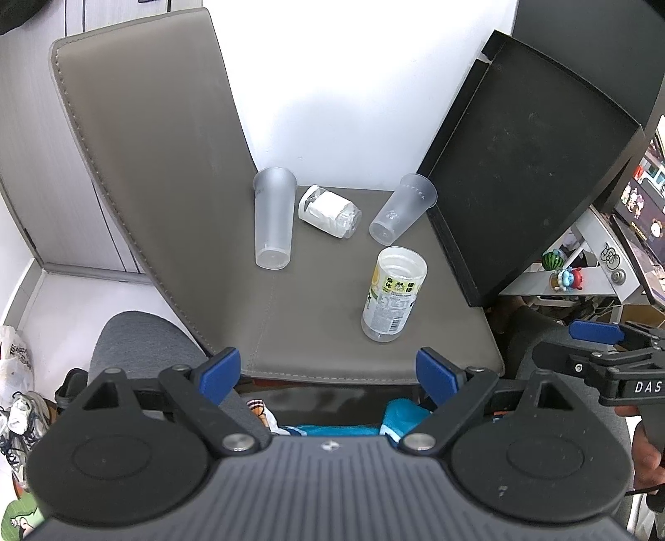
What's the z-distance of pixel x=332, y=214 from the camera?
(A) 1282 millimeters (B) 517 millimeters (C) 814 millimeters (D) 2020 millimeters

(B) 517 millimeters

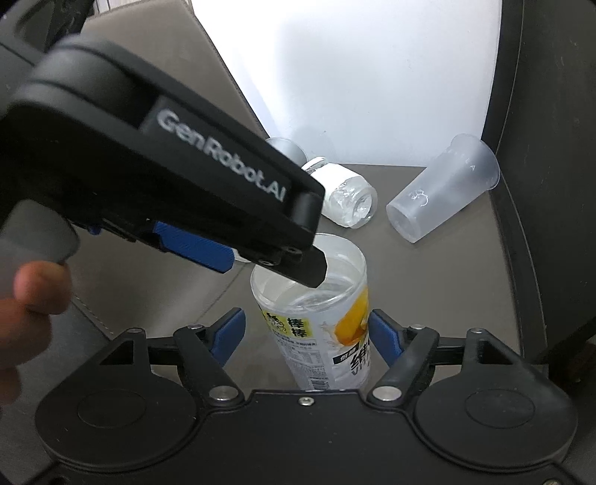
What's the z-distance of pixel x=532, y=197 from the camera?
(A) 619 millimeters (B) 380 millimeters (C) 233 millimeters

(C) 233 millimeters

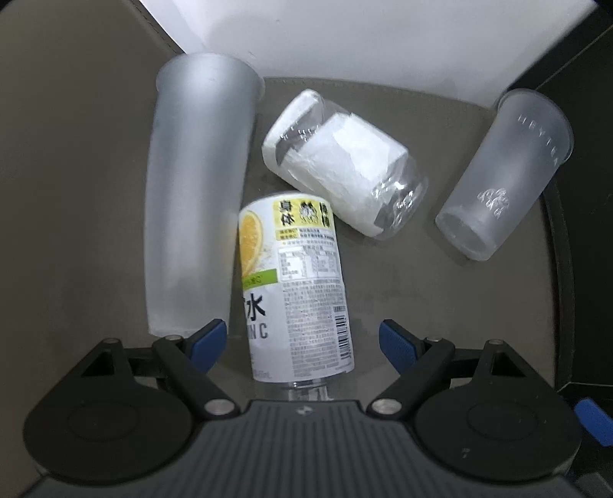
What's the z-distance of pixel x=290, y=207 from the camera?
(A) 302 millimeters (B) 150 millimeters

(B) 150 millimeters

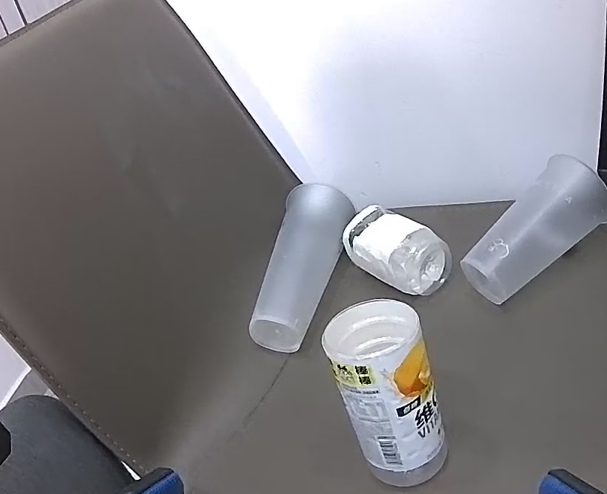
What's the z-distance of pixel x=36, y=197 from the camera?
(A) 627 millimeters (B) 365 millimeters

(B) 365 millimeters

